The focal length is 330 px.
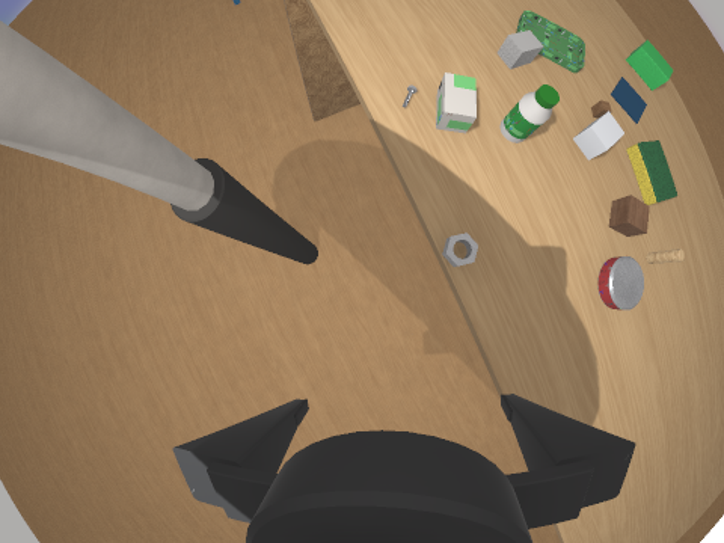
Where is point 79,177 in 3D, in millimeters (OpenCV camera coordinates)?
(-1675, -529, 1371)

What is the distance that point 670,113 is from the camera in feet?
1.395

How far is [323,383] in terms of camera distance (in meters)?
1.326

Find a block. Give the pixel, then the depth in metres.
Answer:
(629, 216), 0.368 metres

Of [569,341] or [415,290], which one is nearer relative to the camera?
[569,341]

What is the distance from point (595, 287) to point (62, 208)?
238.9 centimetres

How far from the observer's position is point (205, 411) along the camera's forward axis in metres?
1.322

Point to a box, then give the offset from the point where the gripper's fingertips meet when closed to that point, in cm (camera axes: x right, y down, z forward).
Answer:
(456, 103), offset (9.6, -28.3, 22.0)

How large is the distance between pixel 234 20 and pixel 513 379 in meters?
2.101

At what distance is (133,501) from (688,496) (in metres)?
2.537

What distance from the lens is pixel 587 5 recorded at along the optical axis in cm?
43.6

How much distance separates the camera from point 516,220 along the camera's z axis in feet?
1.365

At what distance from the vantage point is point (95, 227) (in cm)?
135.8

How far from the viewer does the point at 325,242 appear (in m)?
1.349

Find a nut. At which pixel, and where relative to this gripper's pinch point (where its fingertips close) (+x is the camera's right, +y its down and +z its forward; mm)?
[466, 243], offset (115, -102, 254)

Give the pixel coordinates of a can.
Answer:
(620, 282)

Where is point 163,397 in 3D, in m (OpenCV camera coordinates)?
(-0.984, 0.596, 1.325)

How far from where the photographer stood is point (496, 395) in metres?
1.319

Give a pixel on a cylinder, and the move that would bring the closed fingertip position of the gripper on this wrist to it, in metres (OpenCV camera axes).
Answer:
(665, 257), offset (0.467, -0.089, 0.215)

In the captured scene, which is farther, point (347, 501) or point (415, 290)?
point (415, 290)

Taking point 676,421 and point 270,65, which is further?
point 270,65

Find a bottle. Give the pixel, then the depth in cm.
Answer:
(530,113), 34.2 cm

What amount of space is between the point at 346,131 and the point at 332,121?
84 mm
